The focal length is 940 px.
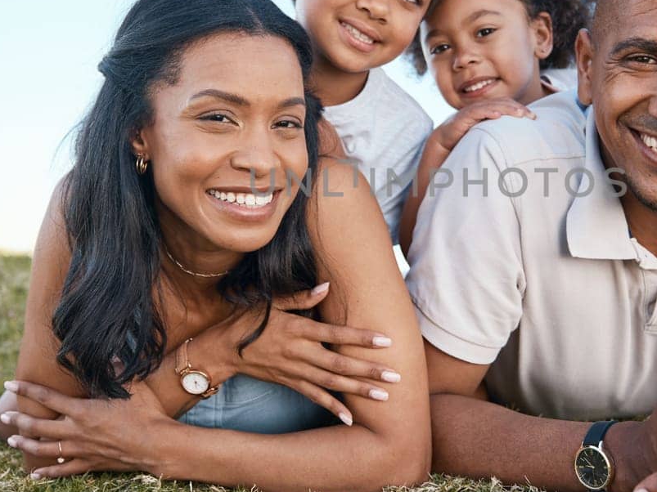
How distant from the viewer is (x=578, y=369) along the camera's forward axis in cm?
375

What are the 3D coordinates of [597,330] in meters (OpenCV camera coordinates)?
(1.06, 0.34, 3.64)

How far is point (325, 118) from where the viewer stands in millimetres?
4346

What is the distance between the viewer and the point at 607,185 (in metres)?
3.52

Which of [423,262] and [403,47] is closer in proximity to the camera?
[423,262]

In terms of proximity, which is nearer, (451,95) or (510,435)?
(510,435)

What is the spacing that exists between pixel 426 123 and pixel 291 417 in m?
1.75

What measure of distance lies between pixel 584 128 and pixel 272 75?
1.32 m

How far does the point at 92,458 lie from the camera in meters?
3.71

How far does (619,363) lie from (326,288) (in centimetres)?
122

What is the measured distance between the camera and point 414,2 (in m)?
4.79

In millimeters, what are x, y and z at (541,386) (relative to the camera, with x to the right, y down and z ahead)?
(889, 586, 3899)

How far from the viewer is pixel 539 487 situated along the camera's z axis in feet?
10.9

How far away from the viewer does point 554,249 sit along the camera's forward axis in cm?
354

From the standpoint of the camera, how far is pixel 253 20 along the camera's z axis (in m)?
3.53

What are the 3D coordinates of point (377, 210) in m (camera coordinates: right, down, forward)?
(0.20, -0.14, 3.76)

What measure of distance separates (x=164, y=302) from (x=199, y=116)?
0.87m

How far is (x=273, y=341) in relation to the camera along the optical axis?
370cm

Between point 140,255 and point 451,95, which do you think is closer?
point 140,255

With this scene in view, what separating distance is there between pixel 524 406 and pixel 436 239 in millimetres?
985

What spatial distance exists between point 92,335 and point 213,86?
1.02m
